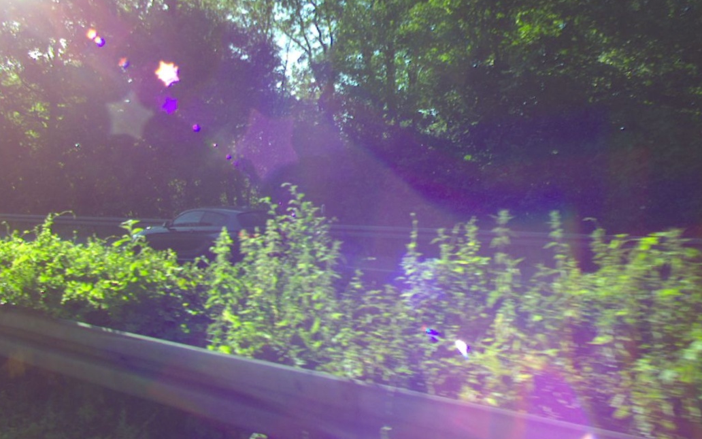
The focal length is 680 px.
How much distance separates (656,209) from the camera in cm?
1683

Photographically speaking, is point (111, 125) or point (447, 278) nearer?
point (447, 278)

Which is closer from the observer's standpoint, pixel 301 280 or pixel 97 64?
pixel 301 280

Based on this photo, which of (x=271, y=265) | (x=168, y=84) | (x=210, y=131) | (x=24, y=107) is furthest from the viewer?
(x=24, y=107)

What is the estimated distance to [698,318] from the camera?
10261 millimetres

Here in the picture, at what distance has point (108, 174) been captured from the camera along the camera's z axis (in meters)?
27.7

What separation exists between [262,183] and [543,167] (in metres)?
11.1

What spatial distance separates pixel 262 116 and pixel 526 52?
28.2 ft

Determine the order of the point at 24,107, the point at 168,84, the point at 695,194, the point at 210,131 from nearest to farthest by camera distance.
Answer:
the point at 695,194
the point at 210,131
the point at 168,84
the point at 24,107

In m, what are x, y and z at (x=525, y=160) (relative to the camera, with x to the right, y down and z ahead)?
(4.31, -1.46, 17.80)

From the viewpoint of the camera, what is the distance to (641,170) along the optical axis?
54.1 feet

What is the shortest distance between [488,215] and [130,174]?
14731 millimetres

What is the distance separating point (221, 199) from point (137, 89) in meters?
7.81

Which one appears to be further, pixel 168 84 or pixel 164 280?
pixel 168 84

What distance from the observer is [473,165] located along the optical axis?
18.9 meters

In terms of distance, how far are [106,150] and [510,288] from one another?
21.5 meters

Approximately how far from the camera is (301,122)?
2254 centimetres

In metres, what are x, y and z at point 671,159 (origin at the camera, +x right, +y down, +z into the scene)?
(7.14, -1.34, 16.44)

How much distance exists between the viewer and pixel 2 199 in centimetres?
3367

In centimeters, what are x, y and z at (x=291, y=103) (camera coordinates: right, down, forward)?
(-236, -441, 2622)

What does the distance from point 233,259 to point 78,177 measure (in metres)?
18.0

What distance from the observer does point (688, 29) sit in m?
16.9

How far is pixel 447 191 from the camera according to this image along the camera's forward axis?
63.3 feet
